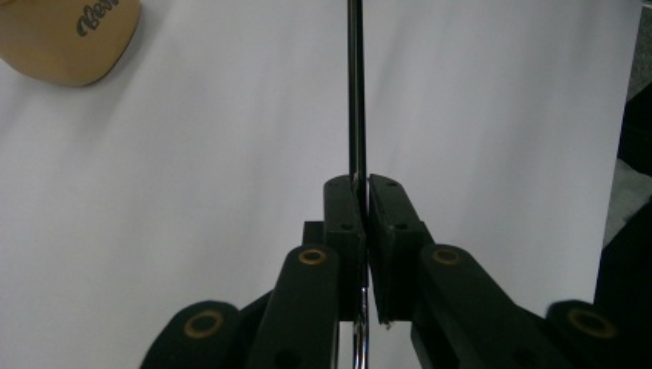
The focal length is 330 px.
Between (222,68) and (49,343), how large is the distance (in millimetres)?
174

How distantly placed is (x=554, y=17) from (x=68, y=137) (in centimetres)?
30.4

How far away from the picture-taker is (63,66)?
18.2 centimetres

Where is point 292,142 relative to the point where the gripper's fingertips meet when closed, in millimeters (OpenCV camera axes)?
(-29, -31, 78)

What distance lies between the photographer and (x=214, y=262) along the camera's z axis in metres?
0.176

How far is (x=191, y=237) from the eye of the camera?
18.0cm

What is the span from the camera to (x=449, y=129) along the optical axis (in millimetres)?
190

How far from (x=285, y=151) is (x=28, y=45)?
0.140 meters

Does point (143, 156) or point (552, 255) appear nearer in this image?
point (552, 255)

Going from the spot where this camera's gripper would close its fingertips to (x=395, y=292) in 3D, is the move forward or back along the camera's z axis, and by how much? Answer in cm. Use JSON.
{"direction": "back", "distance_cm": 4.4}

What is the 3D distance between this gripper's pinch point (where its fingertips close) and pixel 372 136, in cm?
8.6

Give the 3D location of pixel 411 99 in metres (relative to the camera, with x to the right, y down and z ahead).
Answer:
(0.050, -0.050, 0.195)

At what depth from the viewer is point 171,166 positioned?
0.623 ft

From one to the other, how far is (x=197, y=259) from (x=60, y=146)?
0.109m

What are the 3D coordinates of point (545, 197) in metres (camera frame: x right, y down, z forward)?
(0.118, 0.007, 0.179)

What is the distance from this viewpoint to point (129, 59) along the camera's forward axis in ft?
0.683

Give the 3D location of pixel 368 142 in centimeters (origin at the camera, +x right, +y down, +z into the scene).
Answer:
(2.4, -2.4, 19.0)

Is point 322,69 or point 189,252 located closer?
point 189,252

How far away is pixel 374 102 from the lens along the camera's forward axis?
19.6 cm

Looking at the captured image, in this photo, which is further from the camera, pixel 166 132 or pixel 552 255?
pixel 166 132

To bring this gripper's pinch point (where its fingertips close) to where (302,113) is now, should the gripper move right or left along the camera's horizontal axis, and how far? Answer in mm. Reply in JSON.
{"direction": "left", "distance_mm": 24}

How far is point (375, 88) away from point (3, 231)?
224 mm

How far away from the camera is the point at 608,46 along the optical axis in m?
0.199

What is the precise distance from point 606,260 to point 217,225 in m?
0.287

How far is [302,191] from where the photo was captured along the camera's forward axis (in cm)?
18.4
